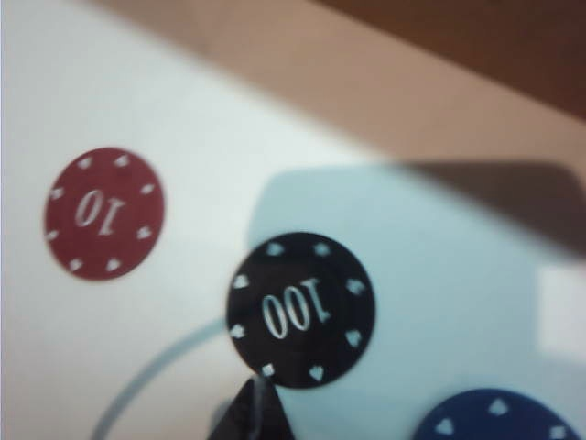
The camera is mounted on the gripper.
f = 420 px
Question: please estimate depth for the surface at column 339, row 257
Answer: 4.1 inches

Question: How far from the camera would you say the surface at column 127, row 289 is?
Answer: 4.6 inches

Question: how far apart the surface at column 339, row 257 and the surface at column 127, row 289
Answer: 2.4 inches

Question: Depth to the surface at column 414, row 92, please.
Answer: 4.2 inches

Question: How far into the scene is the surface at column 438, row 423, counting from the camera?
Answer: 3.7 inches

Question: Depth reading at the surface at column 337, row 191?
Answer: 4.2 inches

